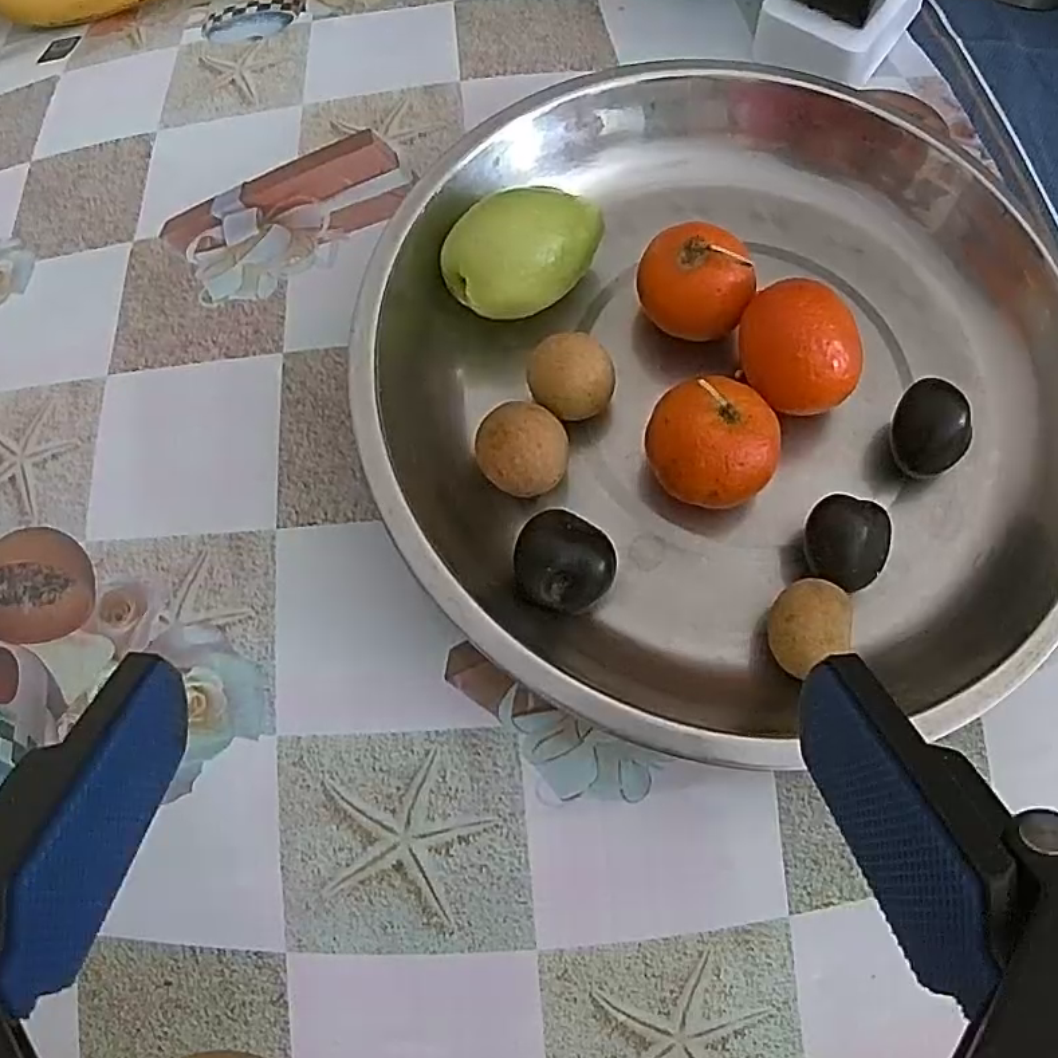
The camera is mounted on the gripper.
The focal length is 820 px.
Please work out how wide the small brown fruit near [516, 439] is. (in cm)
2.6 centimetres.
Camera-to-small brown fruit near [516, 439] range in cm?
22.5 centimetres.
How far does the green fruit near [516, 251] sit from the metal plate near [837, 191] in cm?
13.0 centimetres.
